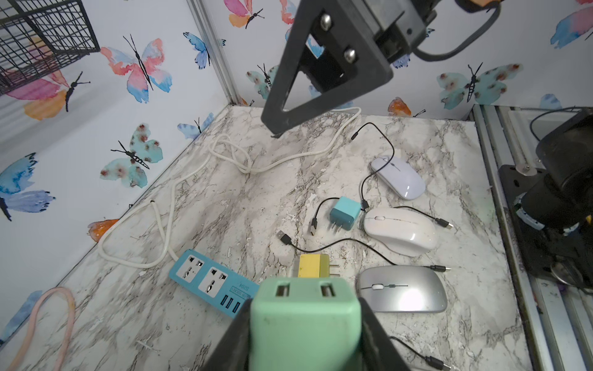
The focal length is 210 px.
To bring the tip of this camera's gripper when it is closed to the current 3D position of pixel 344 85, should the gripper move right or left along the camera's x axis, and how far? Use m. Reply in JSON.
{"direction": "right", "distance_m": 0.024}

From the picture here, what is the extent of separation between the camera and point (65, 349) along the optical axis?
1.002 ft

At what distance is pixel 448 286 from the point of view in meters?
0.292

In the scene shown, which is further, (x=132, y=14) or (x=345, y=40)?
(x=132, y=14)

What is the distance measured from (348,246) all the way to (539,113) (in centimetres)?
54.9

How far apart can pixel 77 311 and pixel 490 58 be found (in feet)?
3.028

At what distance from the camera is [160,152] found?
1.809 ft

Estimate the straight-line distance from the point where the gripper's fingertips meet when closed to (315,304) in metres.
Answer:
0.027

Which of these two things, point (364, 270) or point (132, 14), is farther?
point (132, 14)

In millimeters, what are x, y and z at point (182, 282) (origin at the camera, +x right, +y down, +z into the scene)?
(-177, 133, 316)

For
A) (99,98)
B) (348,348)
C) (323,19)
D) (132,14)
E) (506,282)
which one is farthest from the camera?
(132,14)

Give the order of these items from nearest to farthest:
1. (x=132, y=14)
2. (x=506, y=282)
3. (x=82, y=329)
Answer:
(x=506, y=282), (x=82, y=329), (x=132, y=14)

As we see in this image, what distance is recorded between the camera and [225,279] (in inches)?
12.21

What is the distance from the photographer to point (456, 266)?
307 millimetres

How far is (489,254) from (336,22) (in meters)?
0.380

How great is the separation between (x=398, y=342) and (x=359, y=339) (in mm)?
252

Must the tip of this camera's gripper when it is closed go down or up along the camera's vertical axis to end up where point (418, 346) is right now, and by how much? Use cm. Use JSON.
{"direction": "down", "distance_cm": 13.1}

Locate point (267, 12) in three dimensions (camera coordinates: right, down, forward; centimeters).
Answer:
(-8.6, -43.8, 55.1)

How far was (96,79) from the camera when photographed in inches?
16.17

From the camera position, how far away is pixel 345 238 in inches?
13.71

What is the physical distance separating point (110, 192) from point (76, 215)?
0.068 metres

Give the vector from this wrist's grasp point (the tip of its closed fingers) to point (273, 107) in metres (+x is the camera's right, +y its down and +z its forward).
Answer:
(-0.015, -0.095, 0.026)

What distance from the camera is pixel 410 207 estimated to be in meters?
0.370

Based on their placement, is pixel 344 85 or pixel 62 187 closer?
pixel 344 85

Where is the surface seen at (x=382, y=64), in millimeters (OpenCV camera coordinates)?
(39, -55, 98)

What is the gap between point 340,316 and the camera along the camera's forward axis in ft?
0.233

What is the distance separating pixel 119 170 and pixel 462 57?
82.3 centimetres
